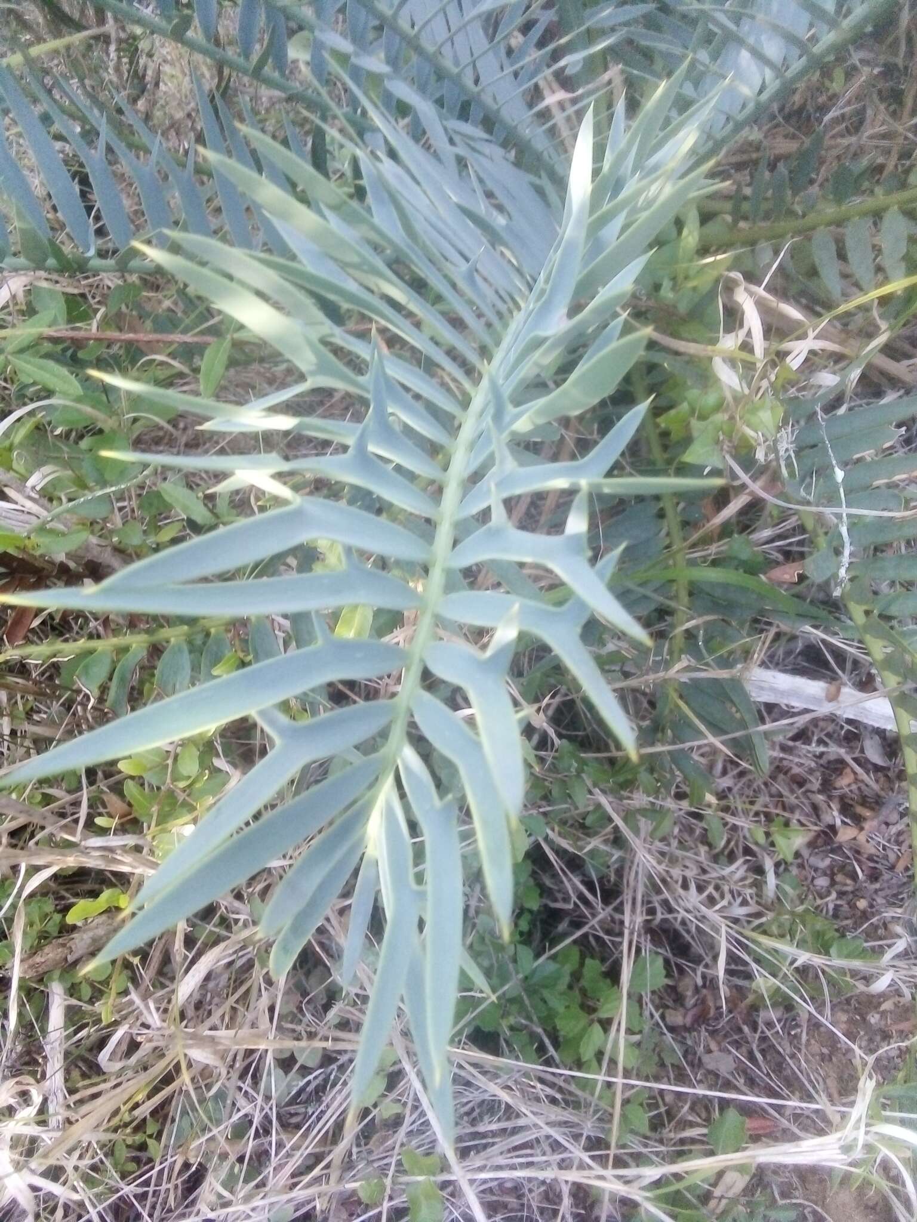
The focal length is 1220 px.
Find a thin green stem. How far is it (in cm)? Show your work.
Pixel: (670, 527)
Opposite edges: (641, 373), (680, 659)
Apparent size = √((680 - 641)² + (659 - 373)²) = 289 px
True size ≈ 14.3 cm
Depth = focal length · true size / apparent size = 1220 · 14.3 / 289 = 60.4 cm
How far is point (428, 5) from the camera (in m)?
0.59
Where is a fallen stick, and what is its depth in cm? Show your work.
Pixel: (819, 697)
Opposite edges: (745, 679), (894, 715)
Apparent size = √((894 - 745)² + (715 - 679)²) = 153 px
True size ≈ 8.2 cm
Depth = focal length · true size / apparent size = 1220 · 8.2 / 153 = 65.4 cm
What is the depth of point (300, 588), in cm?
36.6
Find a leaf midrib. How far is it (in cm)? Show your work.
Pixel: (430, 593)
Opposite edges: (368, 838), (482, 380)
Apparent size = √((482 - 368)² + (838 - 380)²) = 472 px
True size ≈ 15.0 cm
Depth = focal length · true size / apparent size = 1220 · 15.0 / 472 = 38.8 cm
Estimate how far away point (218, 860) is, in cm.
34.4
